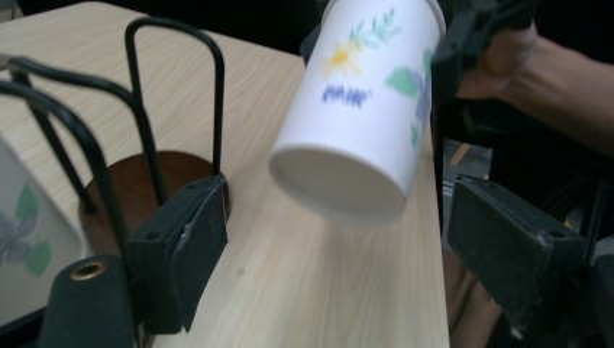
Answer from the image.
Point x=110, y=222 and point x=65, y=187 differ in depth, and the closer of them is point x=110, y=222.
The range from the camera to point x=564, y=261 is 6.2cm.
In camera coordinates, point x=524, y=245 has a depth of 6.7cm.
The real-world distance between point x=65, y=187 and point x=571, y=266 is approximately 30.6cm.
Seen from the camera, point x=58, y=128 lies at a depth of 29.4cm.
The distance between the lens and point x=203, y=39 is 19.7cm.
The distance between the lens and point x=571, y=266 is 6.2cm.
